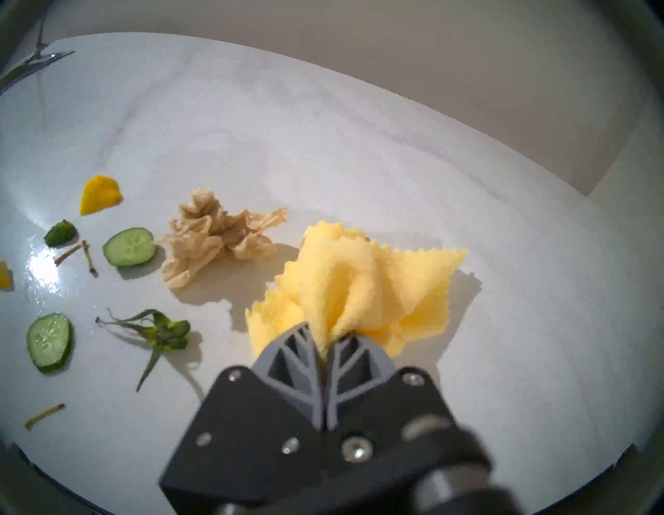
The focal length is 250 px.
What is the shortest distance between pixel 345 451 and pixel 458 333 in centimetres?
14.5

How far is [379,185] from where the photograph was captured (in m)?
0.268

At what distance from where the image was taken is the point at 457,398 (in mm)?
134

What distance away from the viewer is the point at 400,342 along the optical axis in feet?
0.390

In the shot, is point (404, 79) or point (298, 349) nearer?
point (298, 349)

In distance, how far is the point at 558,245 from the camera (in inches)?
11.93

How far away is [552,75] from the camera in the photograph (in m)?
0.539

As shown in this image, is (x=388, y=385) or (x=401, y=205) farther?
(x=401, y=205)

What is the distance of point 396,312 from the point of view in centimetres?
10.9

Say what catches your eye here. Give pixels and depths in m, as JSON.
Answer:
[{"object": "bright yellow cloth", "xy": [362, 288], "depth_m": 0.099}]

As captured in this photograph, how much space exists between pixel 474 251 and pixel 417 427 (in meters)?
0.223

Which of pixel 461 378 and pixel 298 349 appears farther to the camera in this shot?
pixel 461 378

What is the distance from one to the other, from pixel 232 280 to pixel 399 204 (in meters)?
0.180

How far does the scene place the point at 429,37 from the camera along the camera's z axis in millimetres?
588

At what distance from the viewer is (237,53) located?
519 mm

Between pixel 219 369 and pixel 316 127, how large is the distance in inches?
12.18

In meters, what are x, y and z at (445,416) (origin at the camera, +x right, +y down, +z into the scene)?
(0.028, 0.039, 0.055)

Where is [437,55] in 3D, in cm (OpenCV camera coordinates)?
(30.5, -55.5, 61.6)
